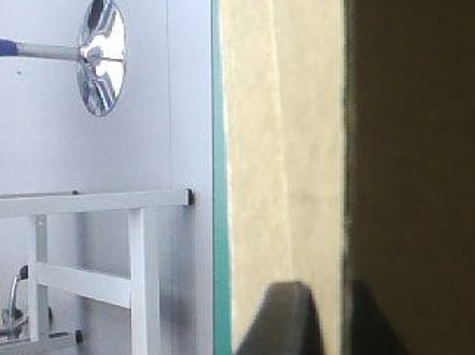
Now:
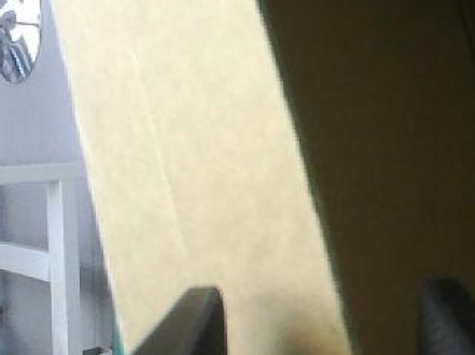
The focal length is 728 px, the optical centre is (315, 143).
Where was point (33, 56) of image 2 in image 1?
[116, 90]
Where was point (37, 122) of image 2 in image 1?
[119, 153]
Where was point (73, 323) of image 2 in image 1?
[152, 350]
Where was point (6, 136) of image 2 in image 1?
[90, 166]
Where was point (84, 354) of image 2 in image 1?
out of view
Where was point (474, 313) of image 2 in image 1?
on the gripper
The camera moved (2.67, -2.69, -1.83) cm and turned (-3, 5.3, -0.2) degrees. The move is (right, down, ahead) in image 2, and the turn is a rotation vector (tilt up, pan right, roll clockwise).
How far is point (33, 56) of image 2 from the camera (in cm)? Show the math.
Match in image 1: (116, 90)
Lens distortion: small
Corrected for the turn = (116, 90) rotated by (3, -5.3, 0.2) degrees = (40, 48)
Parallax in y = 48 − 56 = -8 px, too small to triangulate
Depth ≈ 219.2 cm
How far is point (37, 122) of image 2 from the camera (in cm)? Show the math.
Match in image 1: (119, 153)
Lens distortion: small
Corrected for the turn = (119, 153) rotated by (3, -5.3, 0.2) degrees = (45, 114)
Parallax in x = 45 − 37 = 8 px, too small to triangulate
Depth ≈ 219.9 cm
